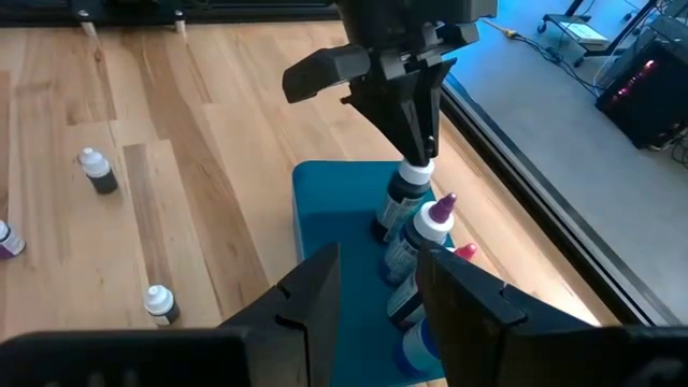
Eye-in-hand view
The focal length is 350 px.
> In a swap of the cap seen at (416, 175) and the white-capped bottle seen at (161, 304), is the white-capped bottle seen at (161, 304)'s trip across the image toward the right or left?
right
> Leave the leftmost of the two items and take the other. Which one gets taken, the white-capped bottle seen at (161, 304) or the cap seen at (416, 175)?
the cap
